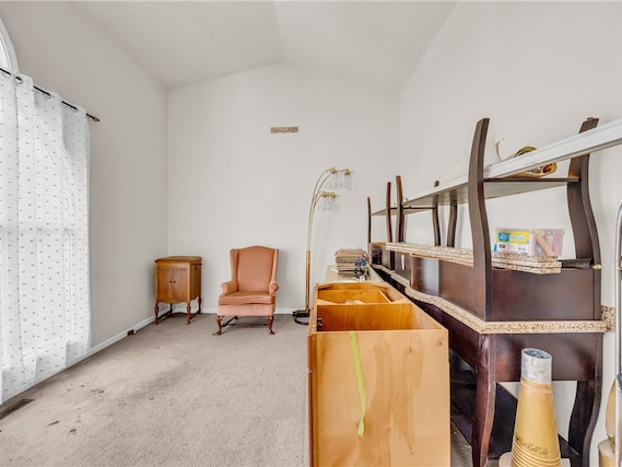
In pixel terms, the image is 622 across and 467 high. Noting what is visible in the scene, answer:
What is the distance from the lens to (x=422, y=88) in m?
2.93

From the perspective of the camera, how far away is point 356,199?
3.81 m

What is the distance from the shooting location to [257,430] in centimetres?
156

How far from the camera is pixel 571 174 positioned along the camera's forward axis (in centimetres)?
105

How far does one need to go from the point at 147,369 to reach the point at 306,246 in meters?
2.19

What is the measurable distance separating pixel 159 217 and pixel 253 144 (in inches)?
62.8

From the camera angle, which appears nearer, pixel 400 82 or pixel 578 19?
pixel 578 19

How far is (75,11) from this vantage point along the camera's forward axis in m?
2.56

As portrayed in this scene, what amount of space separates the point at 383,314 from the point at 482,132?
0.79 meters

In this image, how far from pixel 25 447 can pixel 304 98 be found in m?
4.05

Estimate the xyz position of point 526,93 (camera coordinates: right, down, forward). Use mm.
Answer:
(1154, -748, 1448)

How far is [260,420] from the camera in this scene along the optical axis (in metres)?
1.64

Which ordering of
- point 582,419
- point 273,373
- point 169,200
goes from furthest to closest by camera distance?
point 169,200, point 273,373, point 582,419

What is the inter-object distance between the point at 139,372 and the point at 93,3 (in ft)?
10.6

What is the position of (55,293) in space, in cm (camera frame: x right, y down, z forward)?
(-199, 47, 222)

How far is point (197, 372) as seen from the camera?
225cm

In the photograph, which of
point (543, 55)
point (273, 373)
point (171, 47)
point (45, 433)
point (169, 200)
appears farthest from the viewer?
point (169, 200)

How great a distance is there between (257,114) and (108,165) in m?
1.91

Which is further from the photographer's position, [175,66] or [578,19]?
[175,66]

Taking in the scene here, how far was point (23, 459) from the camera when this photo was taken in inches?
55.3

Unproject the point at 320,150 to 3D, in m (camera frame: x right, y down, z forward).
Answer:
(0.14, -1.15, 3.85)

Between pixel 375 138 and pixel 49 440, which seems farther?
pixel 375 138

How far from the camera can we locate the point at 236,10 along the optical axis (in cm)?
279
